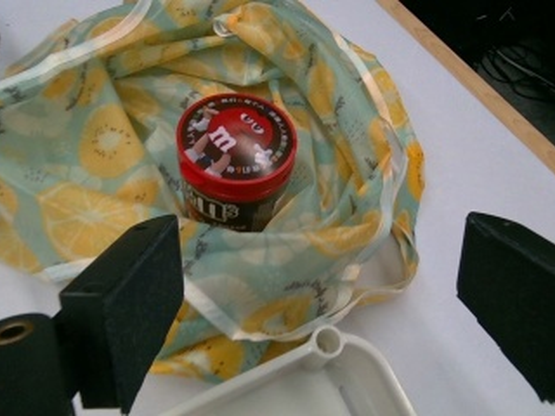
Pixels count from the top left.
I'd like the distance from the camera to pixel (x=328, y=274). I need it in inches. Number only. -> 7.7
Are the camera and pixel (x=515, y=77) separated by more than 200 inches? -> No.
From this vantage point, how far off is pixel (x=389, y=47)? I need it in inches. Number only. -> 15.5
